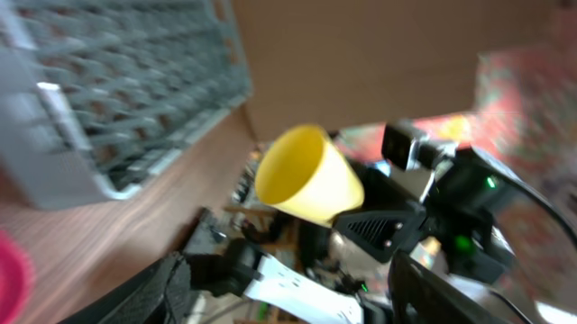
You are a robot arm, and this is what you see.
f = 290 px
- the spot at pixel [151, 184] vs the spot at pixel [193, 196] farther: The spot at pixel [193, 196]
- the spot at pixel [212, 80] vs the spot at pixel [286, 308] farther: The spot at pixel [212, 80]
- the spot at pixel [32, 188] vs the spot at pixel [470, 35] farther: The spot at pixel [470, 35]
